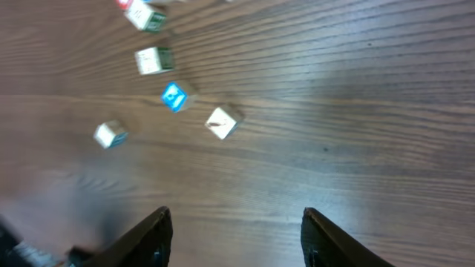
Side to side, the width of the blue-and-white block near (179, 96) is about 41 mm.
The blue-and-white block near (179, 96) lies at roughly 308 mm from the camera.
